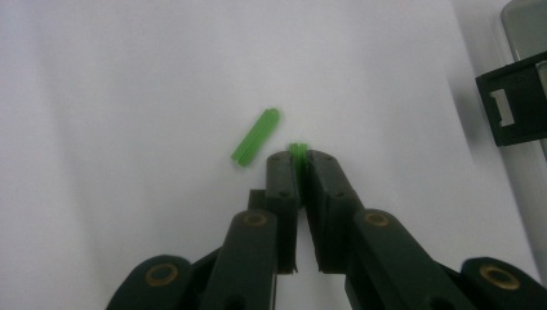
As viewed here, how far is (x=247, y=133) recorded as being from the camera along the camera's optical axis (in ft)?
0.36

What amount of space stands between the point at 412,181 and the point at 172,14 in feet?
0.38

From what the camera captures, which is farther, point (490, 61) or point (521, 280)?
point (490, 61)

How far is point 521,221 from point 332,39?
0.336 feet

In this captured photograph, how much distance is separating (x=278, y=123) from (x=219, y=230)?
0.05m

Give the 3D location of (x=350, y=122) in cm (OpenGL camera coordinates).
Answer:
(3.0, 1.3, -11.0)

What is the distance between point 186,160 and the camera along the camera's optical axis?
0.11 metres

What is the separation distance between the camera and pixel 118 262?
0.11 metres

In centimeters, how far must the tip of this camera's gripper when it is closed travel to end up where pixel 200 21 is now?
7.1

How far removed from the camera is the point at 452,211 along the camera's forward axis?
0.357ft

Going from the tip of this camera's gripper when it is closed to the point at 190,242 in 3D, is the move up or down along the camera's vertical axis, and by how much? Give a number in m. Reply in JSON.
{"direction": "down", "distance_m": 0.028}

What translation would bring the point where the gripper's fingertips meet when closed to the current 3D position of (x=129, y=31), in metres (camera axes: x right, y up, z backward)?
(-0.067, 0.056, 0.000)

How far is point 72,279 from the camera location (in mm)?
111

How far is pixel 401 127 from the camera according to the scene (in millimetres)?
110

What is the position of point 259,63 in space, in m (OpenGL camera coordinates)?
(-0.005, 0.036, -0.112)

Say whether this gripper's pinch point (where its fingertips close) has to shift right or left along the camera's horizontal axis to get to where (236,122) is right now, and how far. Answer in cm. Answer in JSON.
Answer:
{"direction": "left", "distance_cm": 2.3}

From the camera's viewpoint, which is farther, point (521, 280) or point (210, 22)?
point (210, 22)

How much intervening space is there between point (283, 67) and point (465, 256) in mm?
102

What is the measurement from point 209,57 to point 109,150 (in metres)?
0.06

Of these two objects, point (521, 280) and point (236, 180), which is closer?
point (521, 280)

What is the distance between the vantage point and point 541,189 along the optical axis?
4.24 inches

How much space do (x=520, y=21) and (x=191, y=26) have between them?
12.6cm

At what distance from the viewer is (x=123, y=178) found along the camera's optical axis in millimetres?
111

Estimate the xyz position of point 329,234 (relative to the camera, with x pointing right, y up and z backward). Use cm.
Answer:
(1.4, -1.9, -6.8)

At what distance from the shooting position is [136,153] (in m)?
0.11
